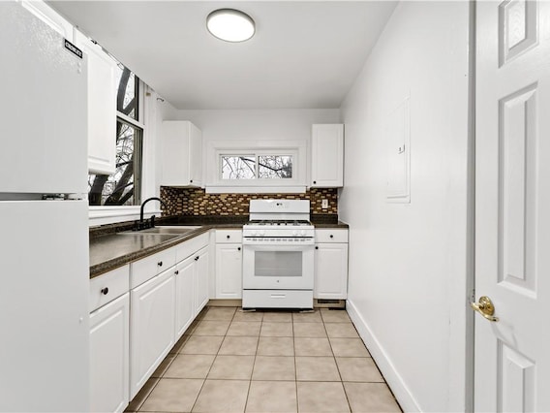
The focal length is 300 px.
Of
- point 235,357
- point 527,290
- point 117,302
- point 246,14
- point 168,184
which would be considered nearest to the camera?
point 527,290

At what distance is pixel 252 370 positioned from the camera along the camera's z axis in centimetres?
214

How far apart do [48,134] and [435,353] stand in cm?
168

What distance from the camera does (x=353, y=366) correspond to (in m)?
2.20

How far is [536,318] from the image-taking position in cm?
74

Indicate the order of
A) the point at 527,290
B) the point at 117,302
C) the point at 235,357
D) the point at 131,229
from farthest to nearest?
1. the point at 131,229
2. the point at 235,357
3. the point at 117,302
4. the point at 527,290

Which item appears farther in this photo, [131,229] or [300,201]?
[300,201]

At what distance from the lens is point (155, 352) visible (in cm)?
197

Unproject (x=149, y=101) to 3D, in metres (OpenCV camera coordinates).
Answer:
(-1.42, -1.19, 3.38)

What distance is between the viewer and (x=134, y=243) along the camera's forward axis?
6.58 feet

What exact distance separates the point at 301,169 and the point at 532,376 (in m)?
3.47

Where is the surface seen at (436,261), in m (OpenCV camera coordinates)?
(0.73, 0.25, 1.34)

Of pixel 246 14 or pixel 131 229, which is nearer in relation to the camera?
pixel 246 14

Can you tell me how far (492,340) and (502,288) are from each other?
188 mm

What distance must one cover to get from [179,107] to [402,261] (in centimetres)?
345

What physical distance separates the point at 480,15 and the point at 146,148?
318 centimetres

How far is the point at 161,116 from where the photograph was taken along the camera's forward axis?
364cm

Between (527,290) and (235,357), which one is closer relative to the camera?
(527,290)

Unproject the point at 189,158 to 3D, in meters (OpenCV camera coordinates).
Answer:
(-1.04, -0.58, 3.62)

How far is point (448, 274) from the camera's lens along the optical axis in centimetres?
120

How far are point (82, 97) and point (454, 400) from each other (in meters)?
1.73

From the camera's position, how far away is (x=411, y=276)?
1.63 meters

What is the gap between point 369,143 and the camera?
8.38ft
